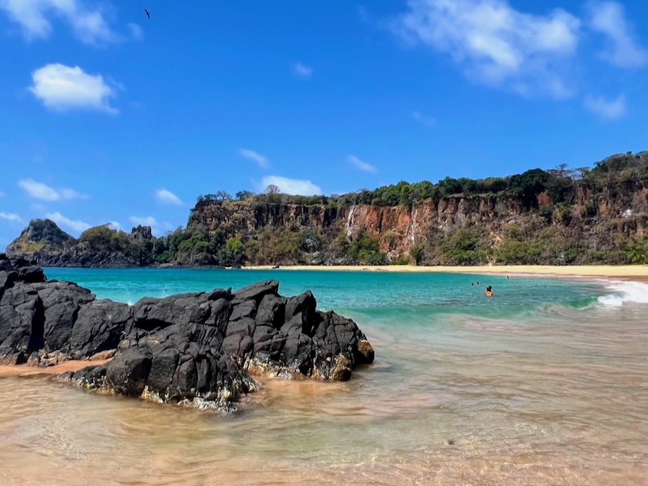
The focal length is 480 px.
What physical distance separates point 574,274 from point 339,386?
205 feet

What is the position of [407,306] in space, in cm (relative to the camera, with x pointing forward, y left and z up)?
(2552, -442, -335)

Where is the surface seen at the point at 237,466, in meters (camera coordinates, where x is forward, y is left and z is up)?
(5.36, 0.96, -2.48)

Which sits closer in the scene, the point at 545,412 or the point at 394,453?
the point at 394,453

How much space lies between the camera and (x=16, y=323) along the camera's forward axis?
12203 millimetres

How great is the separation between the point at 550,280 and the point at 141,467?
56698mm

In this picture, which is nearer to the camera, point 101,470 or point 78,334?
point 101,470

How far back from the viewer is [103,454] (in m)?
5.68

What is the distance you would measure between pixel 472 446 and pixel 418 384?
11.4 ft

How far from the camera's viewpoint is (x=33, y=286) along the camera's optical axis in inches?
539

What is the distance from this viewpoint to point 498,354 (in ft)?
41.0

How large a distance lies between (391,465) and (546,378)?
18.2 ft

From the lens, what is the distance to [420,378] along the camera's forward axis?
394 inches

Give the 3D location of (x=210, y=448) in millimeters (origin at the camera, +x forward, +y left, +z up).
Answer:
(5906, 1382, -2515)

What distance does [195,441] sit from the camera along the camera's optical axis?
616 cm

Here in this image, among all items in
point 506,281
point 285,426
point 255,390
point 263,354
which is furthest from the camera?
point 506,281

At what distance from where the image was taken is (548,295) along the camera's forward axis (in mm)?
32656

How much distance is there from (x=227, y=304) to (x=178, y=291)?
2912cm

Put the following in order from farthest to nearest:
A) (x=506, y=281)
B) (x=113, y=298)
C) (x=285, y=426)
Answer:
(x=506, y=281), (x=113, y=298), (x=285, y=426)

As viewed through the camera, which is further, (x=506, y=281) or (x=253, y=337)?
(x=506, y=281)

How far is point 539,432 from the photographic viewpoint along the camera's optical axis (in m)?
6.48

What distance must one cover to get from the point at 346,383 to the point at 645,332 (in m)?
11.3

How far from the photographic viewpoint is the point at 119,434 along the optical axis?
6391mm
